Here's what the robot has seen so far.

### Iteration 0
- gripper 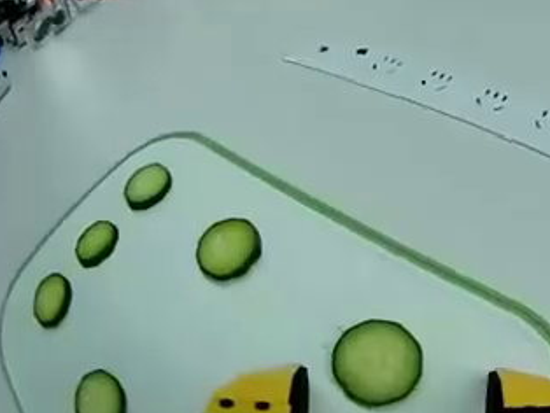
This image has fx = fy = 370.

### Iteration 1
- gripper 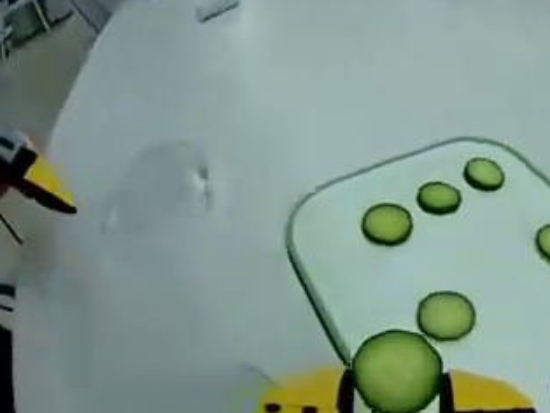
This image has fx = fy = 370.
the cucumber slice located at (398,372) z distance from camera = 4.3 in
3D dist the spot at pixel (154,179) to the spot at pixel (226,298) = 5.8 in
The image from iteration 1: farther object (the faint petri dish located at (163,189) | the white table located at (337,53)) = the white table
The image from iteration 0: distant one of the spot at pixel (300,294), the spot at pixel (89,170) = the spot at pixel (89,170)
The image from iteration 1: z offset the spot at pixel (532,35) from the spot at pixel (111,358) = 8.4 in
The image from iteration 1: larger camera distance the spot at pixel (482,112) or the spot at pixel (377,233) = the spot at pixel (482,112)
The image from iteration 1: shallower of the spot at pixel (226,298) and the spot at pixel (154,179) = the spot at pixel (226,298)
